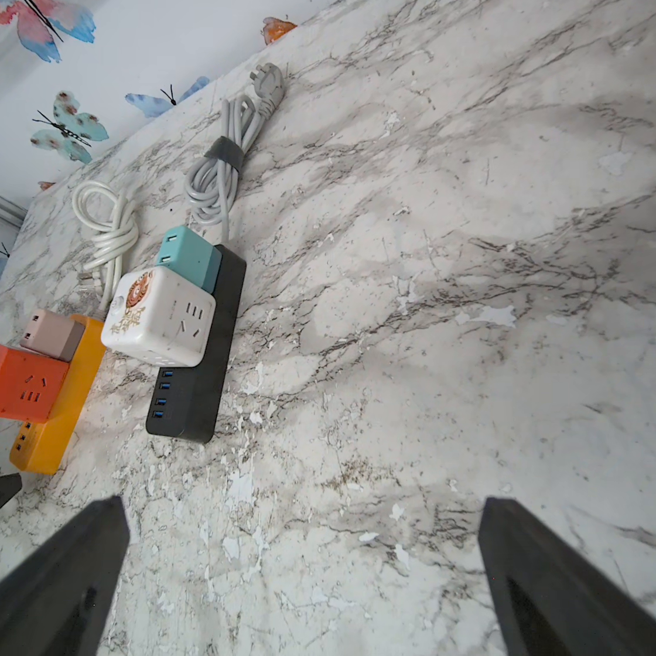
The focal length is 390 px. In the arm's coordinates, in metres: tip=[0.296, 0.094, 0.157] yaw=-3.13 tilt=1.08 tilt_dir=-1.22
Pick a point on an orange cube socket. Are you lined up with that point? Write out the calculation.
Orange cube socket: at (16, 383)
Where the gripper would land if lowered vertically: (447, 537)
Gap right in the picture ≈ -0.370 m
Gap up in the picture ≈ 0.122 m
Picture right, in the arm's axes = (cos(yaw), sin(yaw)) = (cos(-3.13), sin(-3.13)) = (-1.000, -0.012)
Picture up, in the arm's axes = (-sin(yaw), cos(yaw)) = (0.012, -1.000)
Move = gap right × picture right + gap up × picture up = -0.370 × (-1.000, -0.012) + 0.122 × (0.012, -1.000) = (0.371, -0.118) m
Target = tip + move = (0.296, 0.094) + (0.371, -0.118) = (0.667, -0.024) m
Distance to move = √(0.371² + (-0.118)²) = 0.389 m
Lined up (within 0.02 m)? 0.389 ≥ 0.02, so no
